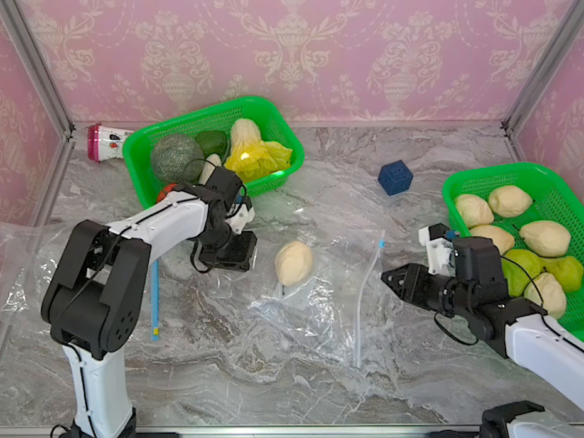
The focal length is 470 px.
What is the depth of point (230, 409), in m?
0.804
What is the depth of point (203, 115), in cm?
113.9
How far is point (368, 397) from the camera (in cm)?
81.4
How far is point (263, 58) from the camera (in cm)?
109.7
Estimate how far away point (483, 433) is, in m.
0.677
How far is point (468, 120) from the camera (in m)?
1.266
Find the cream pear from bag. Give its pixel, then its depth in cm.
(543, 237), 94.3 cm
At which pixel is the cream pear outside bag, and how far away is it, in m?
(475, 212), 0.985 m
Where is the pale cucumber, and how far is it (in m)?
(209, 169), 1.075 m
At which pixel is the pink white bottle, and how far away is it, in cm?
(104, 142), 109.4 cm
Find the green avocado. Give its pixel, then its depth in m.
(211, 141), 1.114 m
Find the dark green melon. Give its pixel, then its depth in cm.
(177, 158), 101.5 cm
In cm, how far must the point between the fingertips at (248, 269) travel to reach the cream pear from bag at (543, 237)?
59.9
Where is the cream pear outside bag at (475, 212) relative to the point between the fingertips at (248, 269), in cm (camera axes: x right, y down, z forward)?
47.7, -11.0, 4.7
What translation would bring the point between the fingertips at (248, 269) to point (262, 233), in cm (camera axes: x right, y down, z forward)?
2.6, -6.2, 8.4
